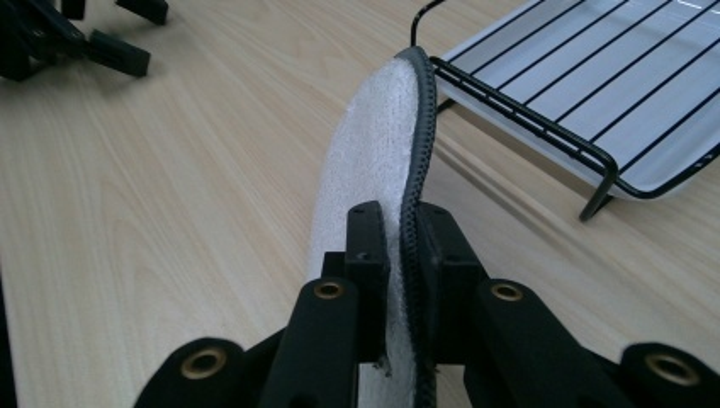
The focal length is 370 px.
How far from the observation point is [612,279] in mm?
161

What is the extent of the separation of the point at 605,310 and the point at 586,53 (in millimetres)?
169

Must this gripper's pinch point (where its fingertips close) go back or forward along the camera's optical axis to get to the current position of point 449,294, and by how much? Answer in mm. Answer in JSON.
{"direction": "back", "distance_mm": 40}

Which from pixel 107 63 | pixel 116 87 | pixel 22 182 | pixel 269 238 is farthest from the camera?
pixel 116 87

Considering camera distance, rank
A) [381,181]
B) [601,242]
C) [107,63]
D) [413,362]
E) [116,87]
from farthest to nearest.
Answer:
[116,87], [107,63], [601,242], [381,181], [413,362]

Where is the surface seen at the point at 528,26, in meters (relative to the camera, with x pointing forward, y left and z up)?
(0.255, -0.118, 0.123)

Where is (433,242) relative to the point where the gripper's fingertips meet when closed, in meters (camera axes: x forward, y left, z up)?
(-0.032, -0.007, -0.002)

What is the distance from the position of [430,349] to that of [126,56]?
32.4 centimetres

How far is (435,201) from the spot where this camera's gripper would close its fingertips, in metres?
0.09

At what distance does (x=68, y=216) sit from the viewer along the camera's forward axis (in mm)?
236

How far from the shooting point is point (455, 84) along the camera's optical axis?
0.20 meters

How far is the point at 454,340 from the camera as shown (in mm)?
75

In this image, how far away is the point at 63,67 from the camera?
34.7cm

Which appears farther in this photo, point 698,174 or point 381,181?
point 698,174

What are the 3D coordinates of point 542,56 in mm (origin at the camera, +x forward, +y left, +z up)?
(237, -118, 95)

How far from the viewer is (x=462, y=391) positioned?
138 mm

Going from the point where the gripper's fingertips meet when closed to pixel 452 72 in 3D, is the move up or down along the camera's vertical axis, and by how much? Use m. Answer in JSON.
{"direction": "up", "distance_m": 0.073}

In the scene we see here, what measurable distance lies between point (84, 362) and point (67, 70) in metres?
0.29

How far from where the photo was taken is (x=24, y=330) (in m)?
0.20

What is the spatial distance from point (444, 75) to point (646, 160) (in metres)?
0.11

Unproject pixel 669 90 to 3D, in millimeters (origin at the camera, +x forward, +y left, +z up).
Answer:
(208, -176, 64)

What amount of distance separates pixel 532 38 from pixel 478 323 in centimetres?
24.9

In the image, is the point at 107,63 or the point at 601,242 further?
the point at 107,63

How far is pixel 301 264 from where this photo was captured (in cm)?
19.0

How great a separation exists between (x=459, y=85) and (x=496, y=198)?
62mm

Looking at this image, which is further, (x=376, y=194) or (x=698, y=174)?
(x=698, y=174)

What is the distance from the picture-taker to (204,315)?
0.601 feet
